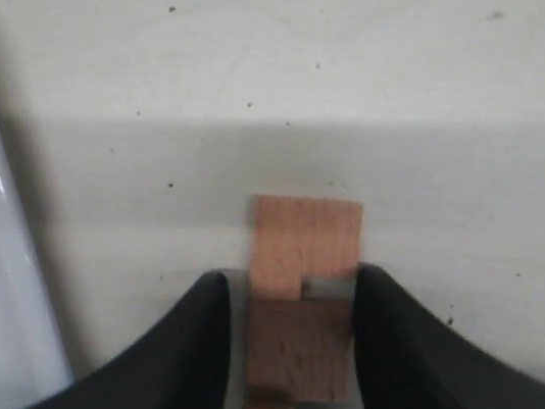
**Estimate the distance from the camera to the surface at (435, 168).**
Roughly 117mm.

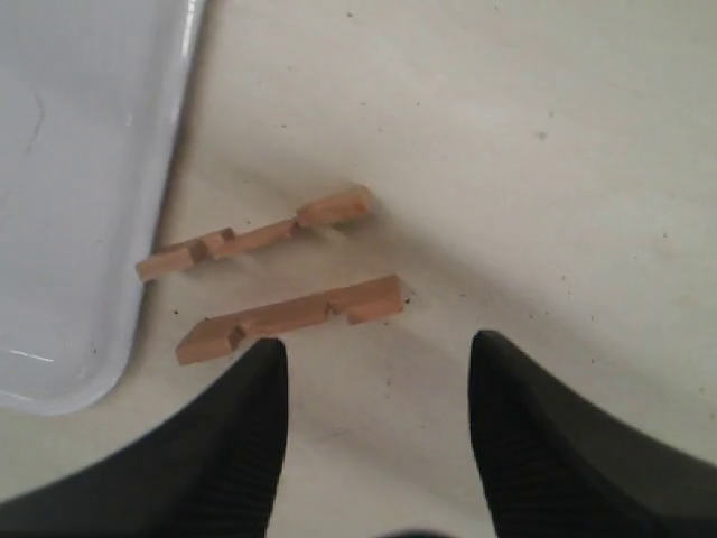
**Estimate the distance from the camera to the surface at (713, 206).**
Roughly 192mm.

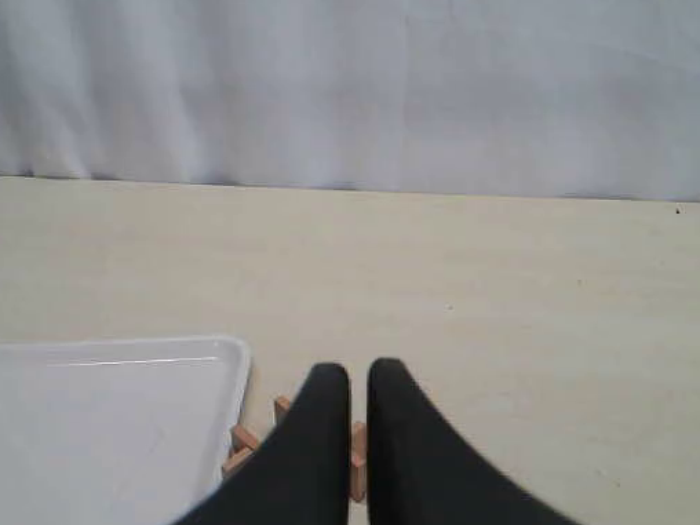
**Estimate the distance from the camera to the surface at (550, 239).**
Roughly 618mm.

